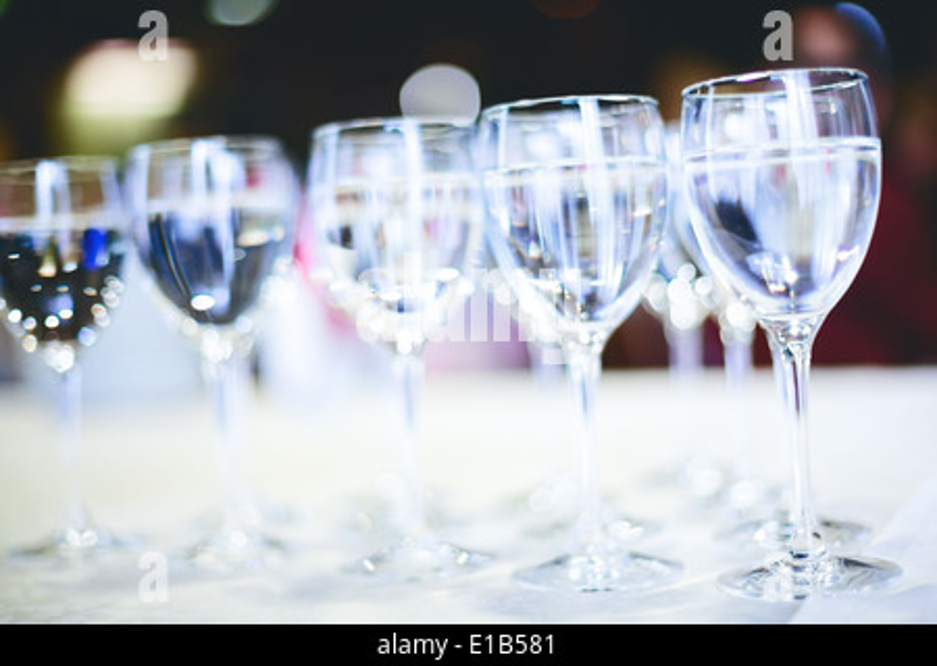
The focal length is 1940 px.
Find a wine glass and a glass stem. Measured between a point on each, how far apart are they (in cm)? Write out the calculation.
Wine glass: at (790, 257), depth ≈ 67.9 cm
Glass stem: at (798, 433), depth ≈ 70.5 cm
Difference in the image plane ≈ 6.4 cm
Depth difference = 70.5 - 67.9 = 2.6 cm
Straight-line distance = √(difference in the image plane² + depth difference²) = √(6.4² + 2.6²) = 6.9 cm
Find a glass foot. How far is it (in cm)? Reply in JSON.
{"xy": [808, 577], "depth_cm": 69.4}
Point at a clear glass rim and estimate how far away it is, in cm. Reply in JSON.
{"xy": [771, 75], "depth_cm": 68.5}
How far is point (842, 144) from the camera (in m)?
0.678
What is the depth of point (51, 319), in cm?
87.5
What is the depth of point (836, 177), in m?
0.675
